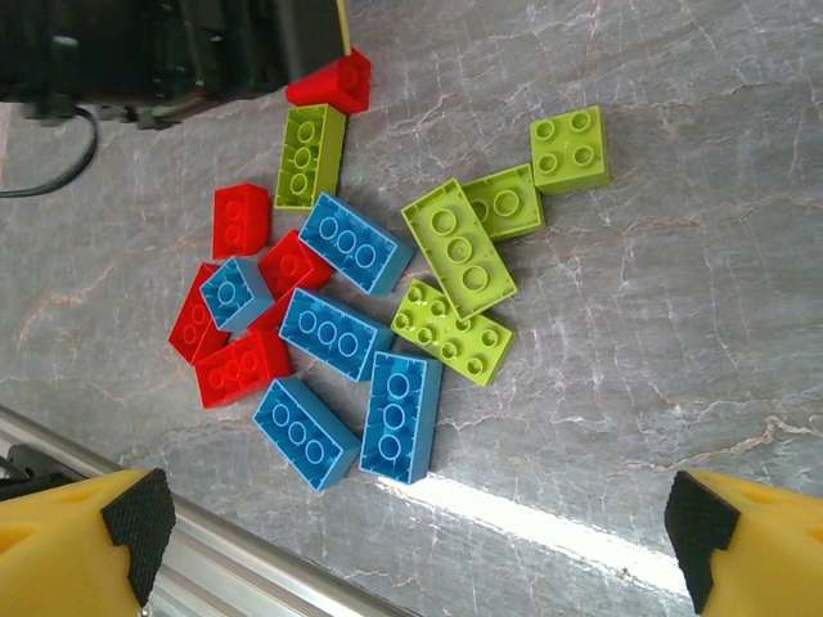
Q1. If you scatter-plot the objects' pixel coordinates on matplotlib's default y-up axes without inverting them, which of the green lego @ (570, 161) or the lime green brick @ (472, 275) is plotted higher?
Options: the green lego | the lime green brick
A1. the lime green brick

Q2. If you widened the canvas to add room next to the green lego @ (570, 161) on the side away from the blue lego @ (355, 247), which edge would you extend, right or left?
Options: left | right
A2. right

Q3. When handing tools across in bottom-to-top image order, which of the green lego @ (570, 161) or the lime green brick @ (472, 275) passes over last?
Options: the green lego | the lime green brick
A3. the green lego

Q4. The gripper is over the green lego @ (570, 161) and must go to the blue lego @ (355, 247). Which way across the image should it move, right or left?
Options: right | left
A4. left

